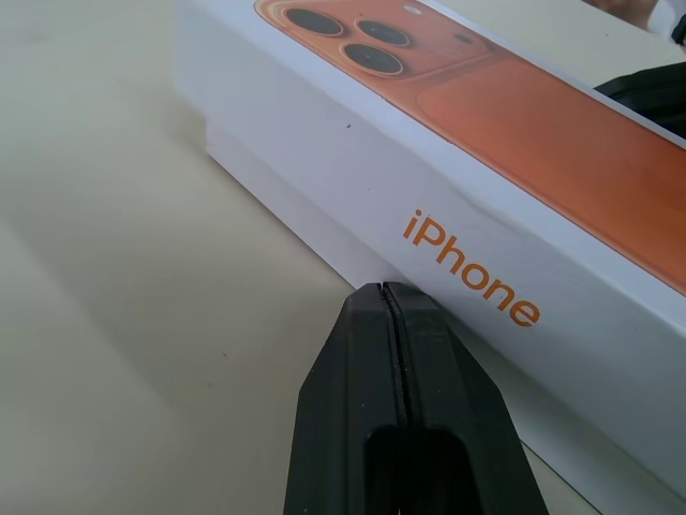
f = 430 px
Give me the range from the camera to pixel <194, 173>. I need it in cm. Roughly is fine. approx. 13 centimetres
Find the depth of the white box located at <272, 193>. I need it in cm. Roughly is fine. approx. 12 centimetres
Say the depth of pixel <465, 267>. I need it in cm. Roughly is fine. approx. 8 centimetres
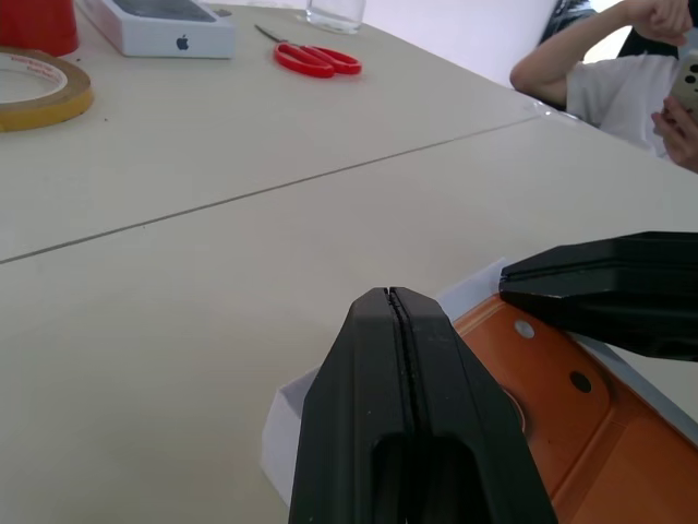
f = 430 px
Give me the range from the camera to the person located at <611, 75>. I need it in cm. Roughly is fine. approx. 89 centimetres
Find the depth of pixel <649, 324>. I need it in cm. Roughly is fine. approx. 12 centimetres
Say the depth of pixel <524, 396>. I need it in cm. Roughly is fine. approx. 11 centimetres
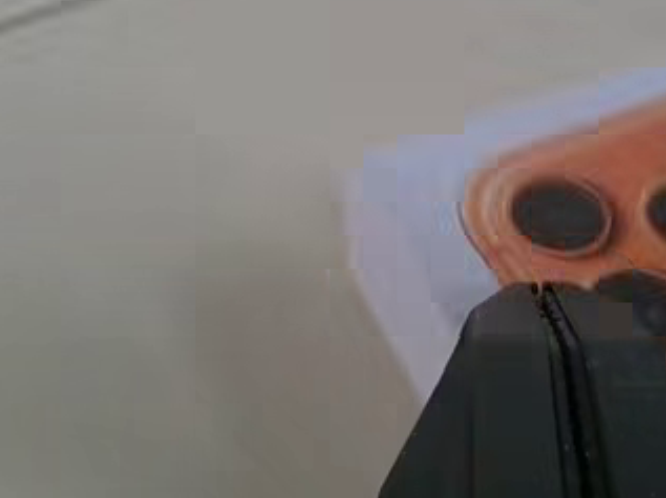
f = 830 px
Give me the range from the camera to pixel <648, 469>. I need it in cm. Roughly is fine. approx. 6 centimetres
Find the depth of pixel <190, 26>. I need it in cm. Roughly is fine. approx. 18 centimetres
Say the depth of pixel <656, 127>. I need it in cm. Roughly is fine. approx. 13 centimetres
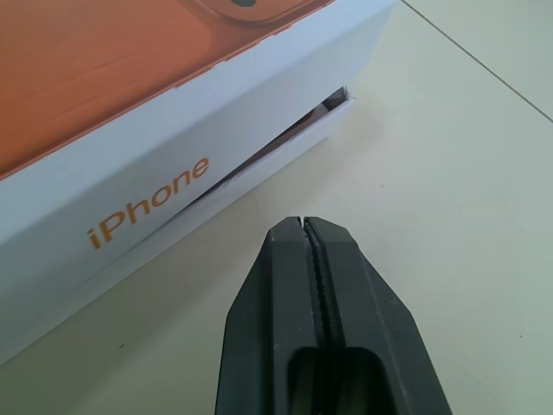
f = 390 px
Give me the range from the camera to the white box located at <283, 149>. I need it in cm. Roughly is fine. approx. 13 centimetres
Find the depth of pixel <204, 280>. I need it in cm. Roughly is fine. approx. 11 centimetres
Say the depth of pixel <51, 49>. I need it in cm. Roughly is fine. approx. 9 centimetres
